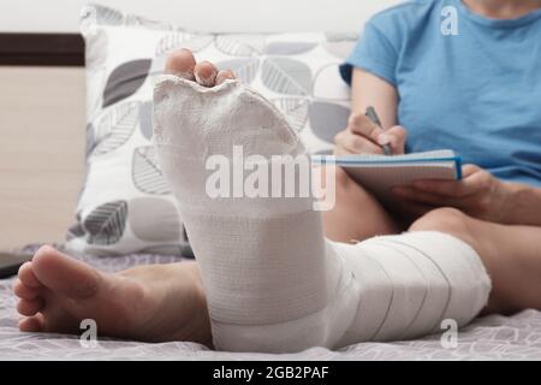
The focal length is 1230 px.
Between the pillow with leaf pattern at (x=129, y=111) and the blue spiral notebook at (x=397, y=169), the one more in the foreground is the blue spiral notebook.
Edge to edge, the pillow with leaf pattern at (x=129, y=111) spans 0.58 m.
The segment joining the blue spiral notebook at (x=397, y=169) and the pen at (x=378, y=123) has a length of 0.25 m.
The actual length of the blue spiral notebook at (x=397, y=169) is close to 0.18 m.
The camera is separated from the pen at (x=378, y=123) by 1.76 m.
